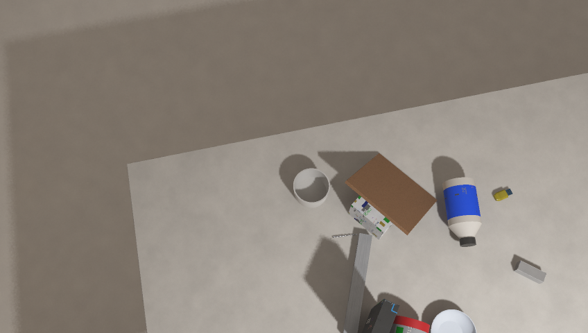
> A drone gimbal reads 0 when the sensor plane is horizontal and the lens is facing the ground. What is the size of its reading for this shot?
20 deg
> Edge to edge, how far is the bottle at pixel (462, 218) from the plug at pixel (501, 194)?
48 mm
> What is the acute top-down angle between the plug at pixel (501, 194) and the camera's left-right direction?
23 deg
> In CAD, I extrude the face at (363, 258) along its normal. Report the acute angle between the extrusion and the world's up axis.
0 deg
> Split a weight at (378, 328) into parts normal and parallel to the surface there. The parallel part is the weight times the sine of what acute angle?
0 deg
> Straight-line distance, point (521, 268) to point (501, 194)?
151 mm
